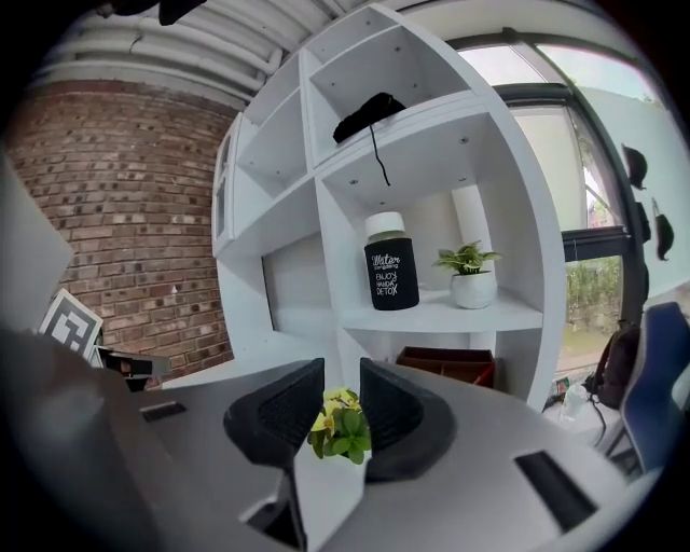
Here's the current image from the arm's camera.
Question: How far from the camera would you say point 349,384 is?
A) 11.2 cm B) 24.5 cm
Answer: B

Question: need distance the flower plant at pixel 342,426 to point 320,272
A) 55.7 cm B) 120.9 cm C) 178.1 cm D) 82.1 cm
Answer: A

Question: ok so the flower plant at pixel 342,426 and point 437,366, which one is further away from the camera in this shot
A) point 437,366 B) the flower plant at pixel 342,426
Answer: A

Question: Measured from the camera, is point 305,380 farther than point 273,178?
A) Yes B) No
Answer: B

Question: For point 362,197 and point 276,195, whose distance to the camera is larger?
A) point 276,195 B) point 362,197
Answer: A

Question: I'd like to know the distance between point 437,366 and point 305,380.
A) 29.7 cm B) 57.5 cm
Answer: A

